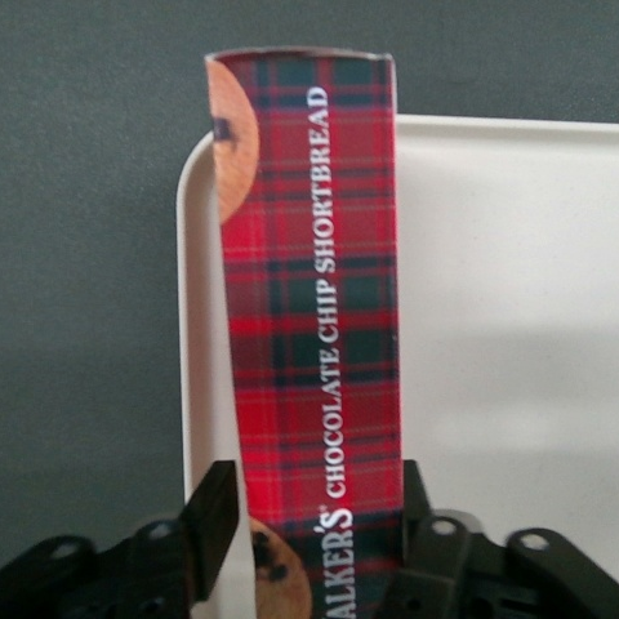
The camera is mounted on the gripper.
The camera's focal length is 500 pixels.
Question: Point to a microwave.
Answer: not visible

Question: Compute the left/right, up/down and forward/back components of the move to the red cookie box near (311, 323), in the hand frame. (in mm) Roughly is fine. Digits only. Count left and up and forward as positive.
Answer: -4, 59, -44

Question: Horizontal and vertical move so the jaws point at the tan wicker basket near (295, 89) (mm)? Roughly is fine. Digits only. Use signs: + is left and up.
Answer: no tan wicker basket in this image

